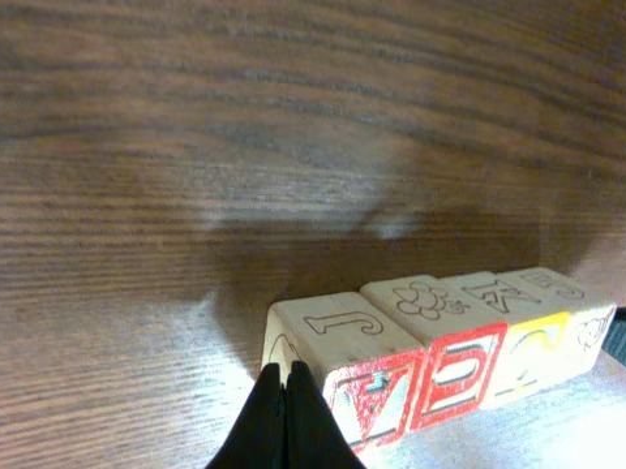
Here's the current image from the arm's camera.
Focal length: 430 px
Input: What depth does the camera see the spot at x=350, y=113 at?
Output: Approx. 11 centimetres
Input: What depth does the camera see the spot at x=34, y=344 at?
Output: Approx. 9 centimetres
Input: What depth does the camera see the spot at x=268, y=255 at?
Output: Approx. 11 centimetres
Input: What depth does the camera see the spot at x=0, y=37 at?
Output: Approx. 7 centimetres
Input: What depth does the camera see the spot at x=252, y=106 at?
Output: Approx. 9 centimetres
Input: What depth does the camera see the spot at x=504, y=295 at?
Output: Approx. 14 centimetres
